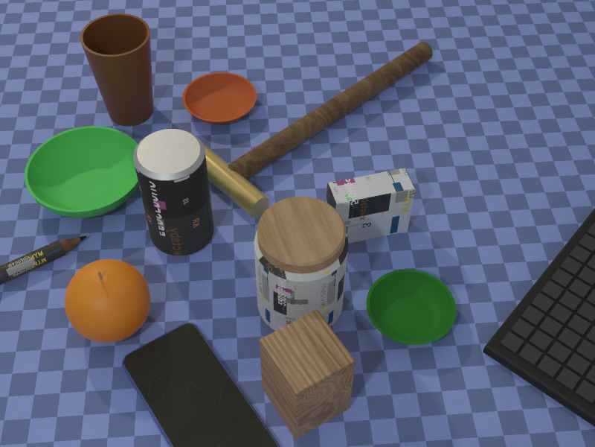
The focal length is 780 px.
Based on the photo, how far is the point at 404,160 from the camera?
88.1 cm

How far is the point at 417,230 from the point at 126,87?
1.163 feet

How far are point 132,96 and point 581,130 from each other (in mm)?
521

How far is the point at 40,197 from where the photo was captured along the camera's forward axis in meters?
0.815

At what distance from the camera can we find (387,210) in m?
0.779

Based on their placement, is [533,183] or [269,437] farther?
[533,183]

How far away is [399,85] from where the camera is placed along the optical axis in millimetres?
961

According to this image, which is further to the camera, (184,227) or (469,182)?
(469,182)

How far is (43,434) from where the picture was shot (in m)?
0.671

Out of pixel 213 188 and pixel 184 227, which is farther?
pixel 213 188

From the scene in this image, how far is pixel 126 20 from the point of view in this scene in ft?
2.844

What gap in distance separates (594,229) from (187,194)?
0.416m

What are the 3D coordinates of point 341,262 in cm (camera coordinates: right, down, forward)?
(3.7, 3.4, 66.8)

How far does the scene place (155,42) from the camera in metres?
1.009

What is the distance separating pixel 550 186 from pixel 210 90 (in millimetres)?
412

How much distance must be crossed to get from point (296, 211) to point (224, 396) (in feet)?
0.572

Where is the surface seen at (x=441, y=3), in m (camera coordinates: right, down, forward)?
(0.198, -0.302, 1.069)

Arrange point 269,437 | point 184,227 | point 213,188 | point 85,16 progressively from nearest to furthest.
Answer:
1. point 269,437
2. point 184,227
3. point 213,188
4. point 85,16

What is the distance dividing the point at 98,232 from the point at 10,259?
9.0 centimetres

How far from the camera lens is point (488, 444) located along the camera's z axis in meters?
0.669

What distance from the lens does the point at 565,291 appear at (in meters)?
0.753

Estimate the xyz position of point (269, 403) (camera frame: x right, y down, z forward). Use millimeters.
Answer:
(-25, 160, 691)

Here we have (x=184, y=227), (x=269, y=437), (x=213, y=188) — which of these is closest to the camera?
(x=269, y=437)
